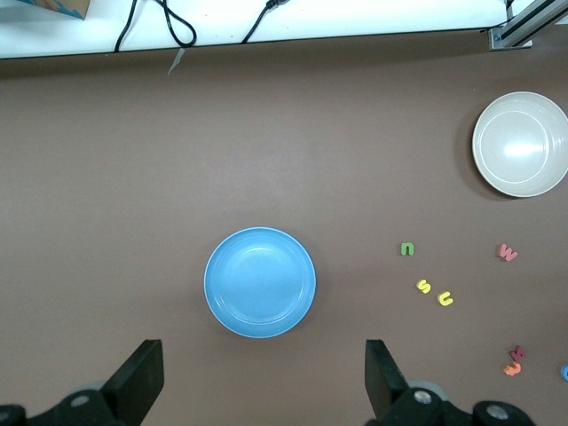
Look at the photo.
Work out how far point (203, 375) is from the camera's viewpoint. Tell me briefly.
25 in.
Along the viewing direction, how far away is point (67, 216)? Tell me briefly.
Estimated at 24 in.
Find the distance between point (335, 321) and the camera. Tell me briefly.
About 25 in.
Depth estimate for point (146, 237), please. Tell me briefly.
About 25 in from the camera.
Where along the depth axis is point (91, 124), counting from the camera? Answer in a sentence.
That's 24 in.
